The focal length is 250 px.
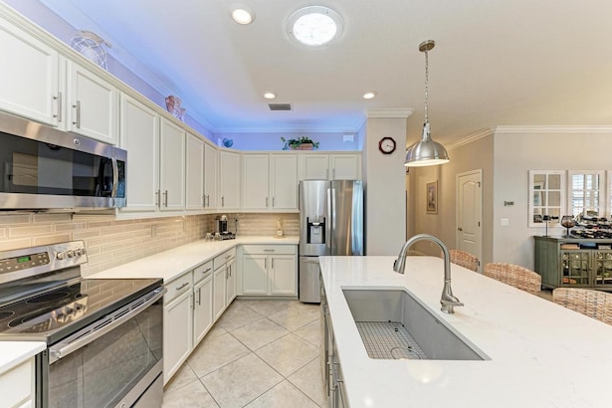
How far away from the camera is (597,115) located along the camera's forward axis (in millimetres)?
3678

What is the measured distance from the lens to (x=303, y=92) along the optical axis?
115 inches

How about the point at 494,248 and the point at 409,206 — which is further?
the point at 409,206

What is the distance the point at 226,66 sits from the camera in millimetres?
2417

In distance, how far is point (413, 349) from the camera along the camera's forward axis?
1.32 meters

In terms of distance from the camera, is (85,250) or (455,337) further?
(85,250)

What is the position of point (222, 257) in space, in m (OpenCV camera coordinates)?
(-1.00, 0.64, 3.01)

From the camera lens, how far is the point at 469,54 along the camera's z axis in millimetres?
2166

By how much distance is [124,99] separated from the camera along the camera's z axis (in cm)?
179

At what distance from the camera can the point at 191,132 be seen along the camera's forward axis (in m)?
2.83

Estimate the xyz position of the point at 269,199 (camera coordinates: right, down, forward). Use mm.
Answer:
(-585, -69, 3979)

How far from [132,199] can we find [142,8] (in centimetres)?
132

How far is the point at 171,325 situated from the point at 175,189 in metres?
1.23

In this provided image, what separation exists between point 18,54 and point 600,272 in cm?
664

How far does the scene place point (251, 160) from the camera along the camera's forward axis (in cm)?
398

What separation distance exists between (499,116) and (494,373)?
419 cm

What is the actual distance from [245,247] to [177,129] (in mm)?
1805

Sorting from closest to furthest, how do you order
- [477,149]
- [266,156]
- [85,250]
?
[85,250] → [266,156] → [477,149]

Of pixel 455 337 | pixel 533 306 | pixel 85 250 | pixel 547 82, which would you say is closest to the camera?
pixel 455 337

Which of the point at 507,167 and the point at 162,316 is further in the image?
the point at 507,167

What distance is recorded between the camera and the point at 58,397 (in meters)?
1.04

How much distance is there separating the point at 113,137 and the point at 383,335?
2.13 m

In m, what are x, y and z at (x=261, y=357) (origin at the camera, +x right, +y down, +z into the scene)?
(-0.41, 1.42, 2.32)
